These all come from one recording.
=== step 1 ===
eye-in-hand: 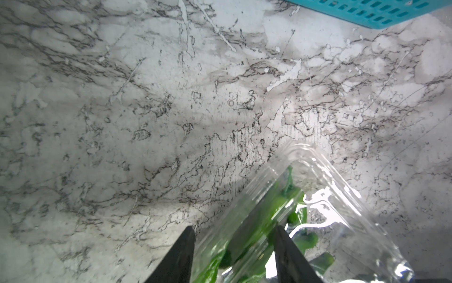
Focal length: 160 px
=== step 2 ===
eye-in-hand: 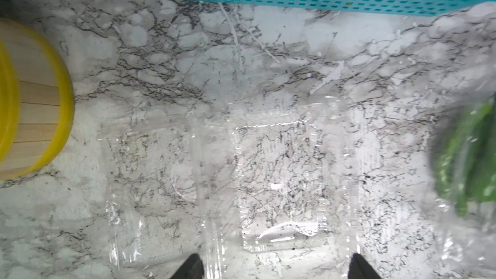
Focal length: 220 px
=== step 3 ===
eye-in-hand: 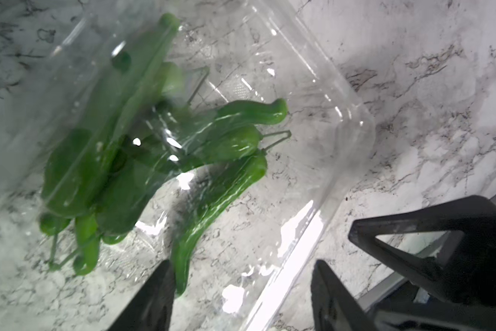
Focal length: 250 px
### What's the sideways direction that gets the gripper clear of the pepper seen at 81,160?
right

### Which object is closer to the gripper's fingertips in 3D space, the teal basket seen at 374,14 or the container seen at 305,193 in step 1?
the container

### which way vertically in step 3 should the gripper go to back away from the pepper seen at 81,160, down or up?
down

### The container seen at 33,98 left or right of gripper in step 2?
left

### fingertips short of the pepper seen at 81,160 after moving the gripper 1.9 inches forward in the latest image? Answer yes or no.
no

